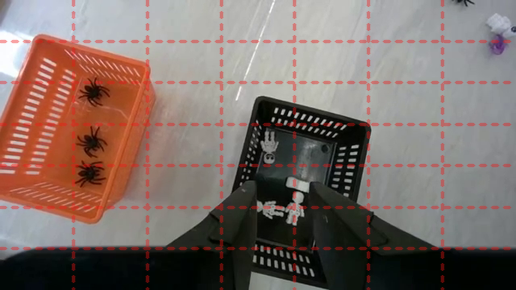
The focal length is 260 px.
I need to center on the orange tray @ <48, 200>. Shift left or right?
left
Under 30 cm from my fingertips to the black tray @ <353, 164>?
yes
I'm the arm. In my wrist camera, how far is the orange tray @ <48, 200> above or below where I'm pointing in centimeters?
7.1 down
